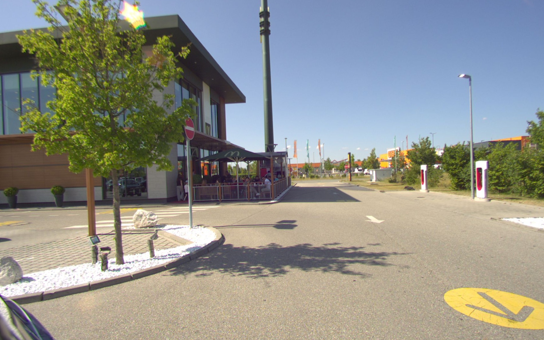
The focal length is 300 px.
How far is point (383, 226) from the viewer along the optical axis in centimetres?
806

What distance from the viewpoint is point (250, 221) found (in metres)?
9.42

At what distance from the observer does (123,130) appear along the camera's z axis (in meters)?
5.27

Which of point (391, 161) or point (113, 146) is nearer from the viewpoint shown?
point (113, 146)

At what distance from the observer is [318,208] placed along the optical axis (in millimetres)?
12966

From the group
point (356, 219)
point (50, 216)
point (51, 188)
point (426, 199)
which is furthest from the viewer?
point (51, 188)

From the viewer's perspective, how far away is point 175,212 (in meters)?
13.1

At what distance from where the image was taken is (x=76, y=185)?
1746 cm

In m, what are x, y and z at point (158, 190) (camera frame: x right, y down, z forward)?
(-6.35, 1.12, 16.91)

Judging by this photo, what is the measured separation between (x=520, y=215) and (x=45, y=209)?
70.4ft

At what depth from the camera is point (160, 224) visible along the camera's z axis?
9313 mm

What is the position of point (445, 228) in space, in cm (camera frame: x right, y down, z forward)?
(444, 145, 774)

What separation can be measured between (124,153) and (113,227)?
5.84 metres

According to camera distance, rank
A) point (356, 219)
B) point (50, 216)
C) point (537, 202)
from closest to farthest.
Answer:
1. point (356, 219)
2. point (537, 202)
3. point (50, 216)

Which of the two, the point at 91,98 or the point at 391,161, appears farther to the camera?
the point at 391,161

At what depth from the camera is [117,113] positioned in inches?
202

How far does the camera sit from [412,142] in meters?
40.5

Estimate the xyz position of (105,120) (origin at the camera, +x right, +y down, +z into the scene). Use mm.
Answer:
(-2960, -856, 5357)

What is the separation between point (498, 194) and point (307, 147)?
59.6 metres

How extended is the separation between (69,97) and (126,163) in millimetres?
1375

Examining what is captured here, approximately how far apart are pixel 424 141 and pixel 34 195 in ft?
135

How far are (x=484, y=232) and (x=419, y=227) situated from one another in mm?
1392

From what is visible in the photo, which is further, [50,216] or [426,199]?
[426,199]
